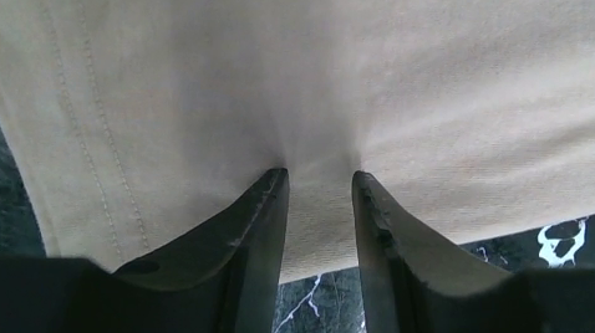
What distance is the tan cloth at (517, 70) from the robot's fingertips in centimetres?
around 7.4 centimetres
